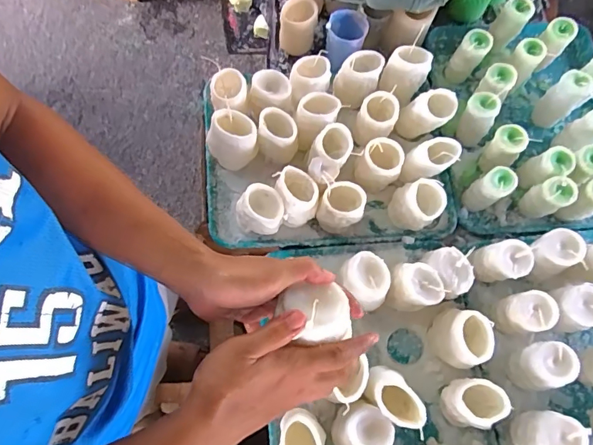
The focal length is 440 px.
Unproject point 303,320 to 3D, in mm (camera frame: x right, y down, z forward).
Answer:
(6, 84, 380)

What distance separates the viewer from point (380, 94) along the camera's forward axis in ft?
2.49

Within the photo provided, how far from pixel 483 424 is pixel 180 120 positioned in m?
1.30

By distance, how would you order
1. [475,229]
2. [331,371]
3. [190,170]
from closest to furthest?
1. [331,371]
2. [475,229]
3. [190,170]

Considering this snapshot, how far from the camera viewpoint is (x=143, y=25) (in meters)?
1.62

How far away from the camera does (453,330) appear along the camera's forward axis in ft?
2.20

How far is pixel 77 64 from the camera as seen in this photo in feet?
5.12

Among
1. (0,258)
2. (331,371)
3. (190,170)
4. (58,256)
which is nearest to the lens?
(0,258)

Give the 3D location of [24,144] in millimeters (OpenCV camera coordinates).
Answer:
(-240, -69, 378)

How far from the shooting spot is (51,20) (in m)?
1.59

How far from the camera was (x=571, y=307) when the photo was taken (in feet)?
2.21

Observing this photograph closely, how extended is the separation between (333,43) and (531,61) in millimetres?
354

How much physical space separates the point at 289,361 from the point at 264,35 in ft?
4.20

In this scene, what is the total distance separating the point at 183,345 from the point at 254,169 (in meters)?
0.74

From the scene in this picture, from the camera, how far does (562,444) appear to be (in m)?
0.60

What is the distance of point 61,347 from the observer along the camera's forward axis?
344 mm

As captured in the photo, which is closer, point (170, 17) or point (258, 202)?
point (258, 202)

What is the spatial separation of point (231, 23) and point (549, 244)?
3.865 ft

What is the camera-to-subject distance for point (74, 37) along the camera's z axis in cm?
160.0

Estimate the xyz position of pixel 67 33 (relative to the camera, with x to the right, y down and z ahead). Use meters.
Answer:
(-0.856, -0.706, 1.602)

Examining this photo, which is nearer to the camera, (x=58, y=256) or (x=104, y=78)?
(x=58, y=256)

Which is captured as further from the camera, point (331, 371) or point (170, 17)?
point (170, 17)

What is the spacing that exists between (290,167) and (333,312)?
1.153ft
